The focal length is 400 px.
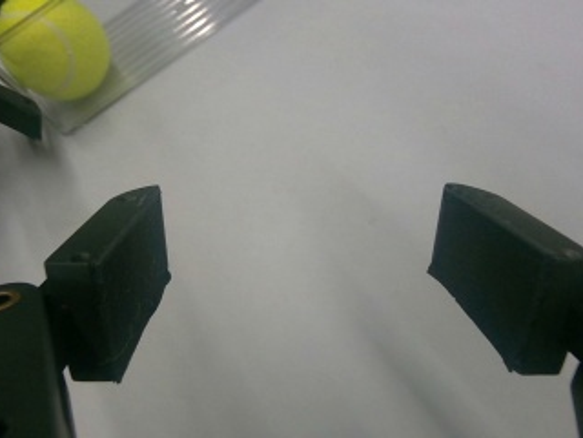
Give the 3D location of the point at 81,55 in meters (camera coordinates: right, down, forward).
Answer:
(-0.134, -0.104, 0.245)

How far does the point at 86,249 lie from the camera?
0.069 meters

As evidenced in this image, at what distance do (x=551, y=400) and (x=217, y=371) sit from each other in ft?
0.414

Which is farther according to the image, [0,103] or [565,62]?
[0,103]

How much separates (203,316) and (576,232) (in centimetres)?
16.4

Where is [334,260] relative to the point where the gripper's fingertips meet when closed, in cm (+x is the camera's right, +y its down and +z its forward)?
(1.6, 1.2, 7.1)

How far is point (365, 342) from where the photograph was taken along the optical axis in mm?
164

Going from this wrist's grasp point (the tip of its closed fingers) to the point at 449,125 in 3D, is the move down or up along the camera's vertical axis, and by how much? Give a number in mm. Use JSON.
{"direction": "up", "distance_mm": 54}

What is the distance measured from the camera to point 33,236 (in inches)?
9.25

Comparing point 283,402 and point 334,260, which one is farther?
point 334,260

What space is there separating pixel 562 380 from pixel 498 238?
0.323 ft

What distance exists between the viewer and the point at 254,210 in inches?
8.12

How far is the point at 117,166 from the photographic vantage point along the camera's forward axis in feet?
0.806

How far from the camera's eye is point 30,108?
23.4cm

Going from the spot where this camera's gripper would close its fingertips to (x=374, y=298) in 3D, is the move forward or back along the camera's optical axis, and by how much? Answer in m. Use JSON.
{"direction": "forward", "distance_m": 0.059}

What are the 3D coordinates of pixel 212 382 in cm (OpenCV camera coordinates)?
(-3.4, 7.1, 17.0)

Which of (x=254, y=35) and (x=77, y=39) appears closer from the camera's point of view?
(x=77, y=39)

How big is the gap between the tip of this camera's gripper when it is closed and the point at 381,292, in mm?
74

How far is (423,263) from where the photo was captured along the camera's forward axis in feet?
0.571

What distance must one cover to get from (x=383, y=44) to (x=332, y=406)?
0.660 feet

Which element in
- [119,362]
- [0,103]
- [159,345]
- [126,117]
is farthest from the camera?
[126,117]

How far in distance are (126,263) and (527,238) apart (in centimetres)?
7.6

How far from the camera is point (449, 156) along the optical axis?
19.6 centimetres

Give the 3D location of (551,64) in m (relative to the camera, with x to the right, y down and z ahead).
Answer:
(0.132, -0.078, 0.206)

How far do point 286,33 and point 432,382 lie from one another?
0.226 meters

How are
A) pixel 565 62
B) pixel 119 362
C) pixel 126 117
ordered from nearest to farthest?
pixel 119 362 → pixel 565 62 → pixel 126 117

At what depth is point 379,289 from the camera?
0.568 feet
